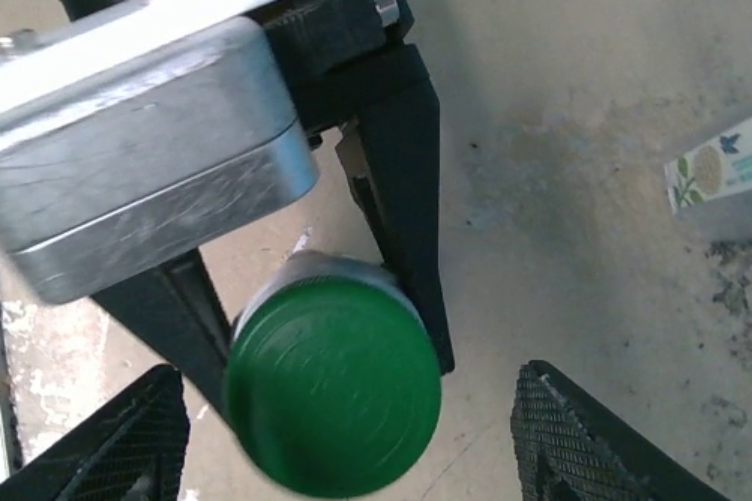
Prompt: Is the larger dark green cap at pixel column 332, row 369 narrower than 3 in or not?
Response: Yes.

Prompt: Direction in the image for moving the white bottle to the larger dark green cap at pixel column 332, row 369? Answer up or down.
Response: Down.

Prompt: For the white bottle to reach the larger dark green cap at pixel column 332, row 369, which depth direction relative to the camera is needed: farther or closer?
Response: Closer.

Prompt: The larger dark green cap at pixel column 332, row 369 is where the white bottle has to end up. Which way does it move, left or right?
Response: Left.

